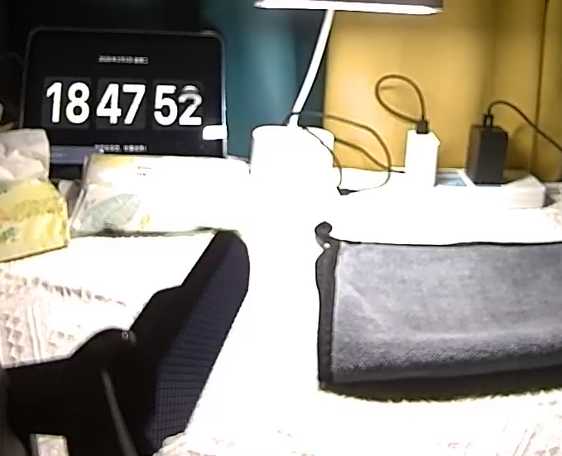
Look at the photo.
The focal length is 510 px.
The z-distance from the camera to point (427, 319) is 37.6 cm.
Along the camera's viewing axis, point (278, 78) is 60.0 cm out.
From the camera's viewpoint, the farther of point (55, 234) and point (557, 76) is point (557, 76).
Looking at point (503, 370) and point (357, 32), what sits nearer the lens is point (503, 370).
